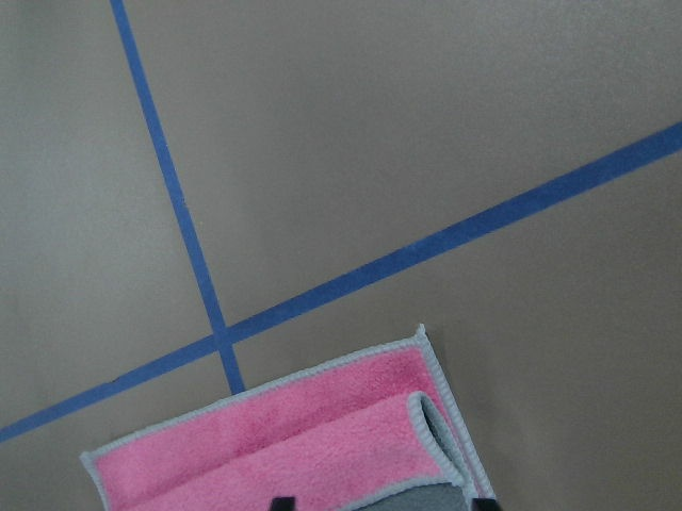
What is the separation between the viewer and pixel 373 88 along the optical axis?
24.6 centimetres

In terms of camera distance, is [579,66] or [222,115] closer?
[579,66]

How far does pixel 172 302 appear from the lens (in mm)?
300

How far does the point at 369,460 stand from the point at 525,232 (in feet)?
0.423

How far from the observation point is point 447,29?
0.757 ft

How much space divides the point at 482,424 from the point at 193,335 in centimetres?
17.0

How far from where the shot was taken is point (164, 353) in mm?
301

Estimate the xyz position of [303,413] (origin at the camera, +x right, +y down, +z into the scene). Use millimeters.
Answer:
(-20, 83, 256)

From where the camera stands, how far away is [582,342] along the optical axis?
0.659 ft

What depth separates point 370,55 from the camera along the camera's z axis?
0.248 meters

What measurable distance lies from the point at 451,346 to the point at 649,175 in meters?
0.107

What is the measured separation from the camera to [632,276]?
0.194 m

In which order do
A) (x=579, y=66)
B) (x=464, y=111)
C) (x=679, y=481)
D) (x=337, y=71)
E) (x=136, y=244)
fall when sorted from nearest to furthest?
(x=679, y=481)
(x=579, y=66)
(x=464, y=111)
(x=337, y=71)
(x=136, y=244)

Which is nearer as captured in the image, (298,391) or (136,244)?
(298,391)

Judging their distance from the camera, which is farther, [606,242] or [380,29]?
[380,29]

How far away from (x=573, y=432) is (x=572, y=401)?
13 mm

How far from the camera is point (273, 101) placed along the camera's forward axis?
272 mm

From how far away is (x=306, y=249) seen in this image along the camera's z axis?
25.9 cm

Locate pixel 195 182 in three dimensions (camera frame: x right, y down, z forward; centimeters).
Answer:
(-8.7, -4.3, 29.5)

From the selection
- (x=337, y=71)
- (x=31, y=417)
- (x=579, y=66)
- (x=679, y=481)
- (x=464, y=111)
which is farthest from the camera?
(x=31, y=417)

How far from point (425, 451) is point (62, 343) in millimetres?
266

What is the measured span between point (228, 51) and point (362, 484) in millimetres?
248

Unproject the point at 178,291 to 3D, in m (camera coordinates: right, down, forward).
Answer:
(-0.099, 0.023, 0.298)
